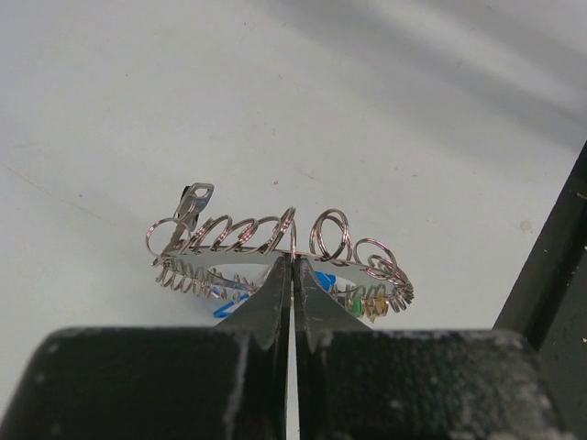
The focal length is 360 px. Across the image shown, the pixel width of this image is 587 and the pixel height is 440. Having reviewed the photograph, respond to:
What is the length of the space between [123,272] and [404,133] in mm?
323

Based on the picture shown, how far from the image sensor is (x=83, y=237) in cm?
34.7

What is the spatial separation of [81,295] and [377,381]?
366 mm

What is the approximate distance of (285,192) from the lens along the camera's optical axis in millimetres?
370

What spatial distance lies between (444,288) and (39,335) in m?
0.37

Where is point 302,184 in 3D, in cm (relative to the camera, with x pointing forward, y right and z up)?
(37.3, 0.6, 4.0)

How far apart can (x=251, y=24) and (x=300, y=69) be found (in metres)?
0.09

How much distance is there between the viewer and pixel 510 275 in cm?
34.8

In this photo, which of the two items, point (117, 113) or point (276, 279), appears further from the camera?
point (117, 113)

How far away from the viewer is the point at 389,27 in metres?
0.44

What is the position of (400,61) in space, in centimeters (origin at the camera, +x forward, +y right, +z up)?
(42.6, 12.4, 19.3)

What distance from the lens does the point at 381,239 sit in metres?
0.35

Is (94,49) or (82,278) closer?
(82,278)

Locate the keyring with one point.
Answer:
[211,261]

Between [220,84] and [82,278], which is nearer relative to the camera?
[82,278]

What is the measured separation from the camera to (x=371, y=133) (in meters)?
0.39

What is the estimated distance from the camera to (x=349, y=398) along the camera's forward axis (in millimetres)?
31

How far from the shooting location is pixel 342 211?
0.36 metres
